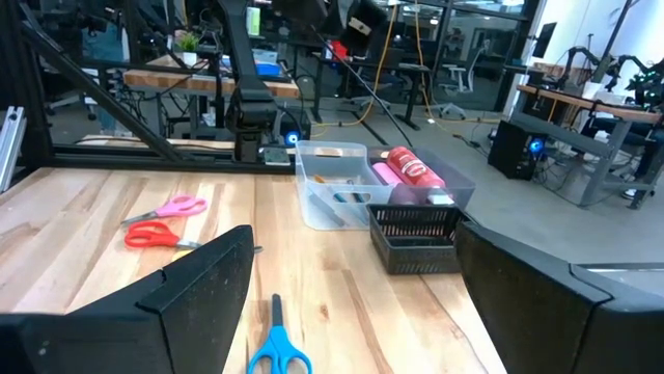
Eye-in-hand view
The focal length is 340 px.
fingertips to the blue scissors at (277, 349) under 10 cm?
No.
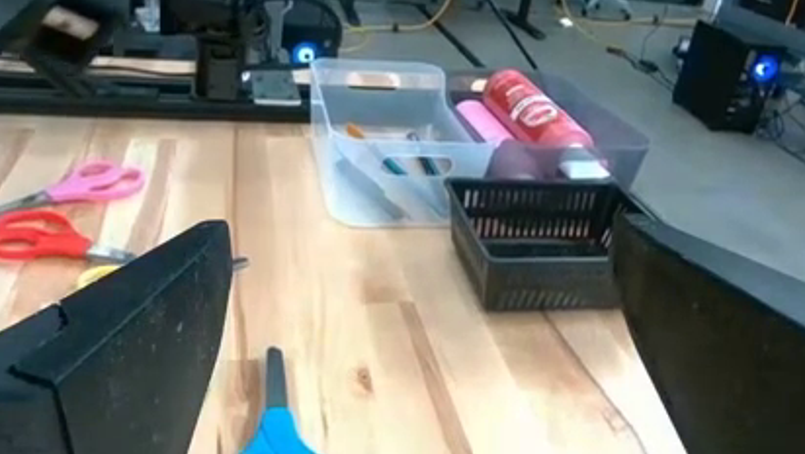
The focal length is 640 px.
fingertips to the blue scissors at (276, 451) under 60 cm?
Yes.
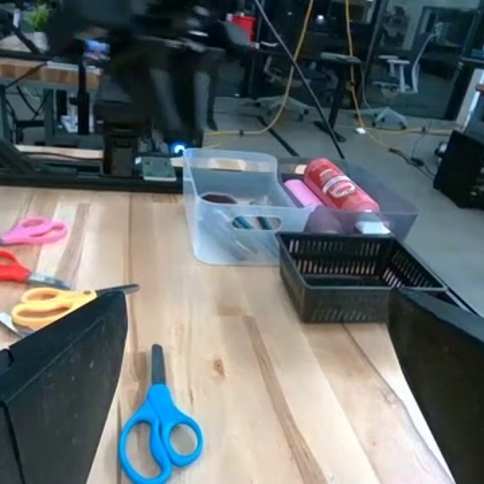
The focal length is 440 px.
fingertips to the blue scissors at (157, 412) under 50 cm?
Yes.
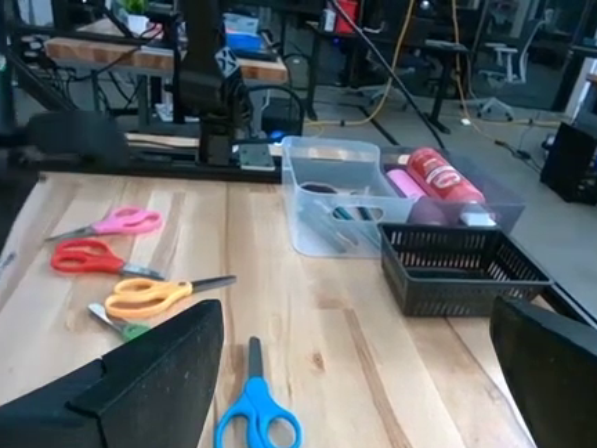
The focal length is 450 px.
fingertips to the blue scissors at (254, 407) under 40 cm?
Yes.
